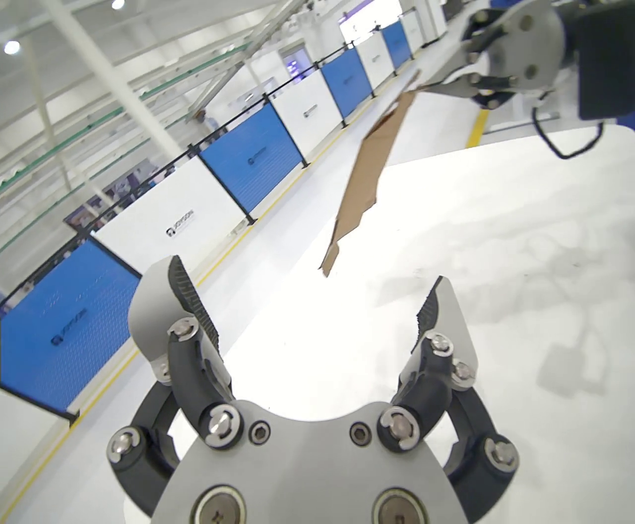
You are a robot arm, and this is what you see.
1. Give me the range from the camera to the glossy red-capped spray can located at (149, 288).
I'd need a view that shows the glossy red-capped spray can, and this one doesn't.
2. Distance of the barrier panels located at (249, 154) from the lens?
Somewhere near 123.4 inches.
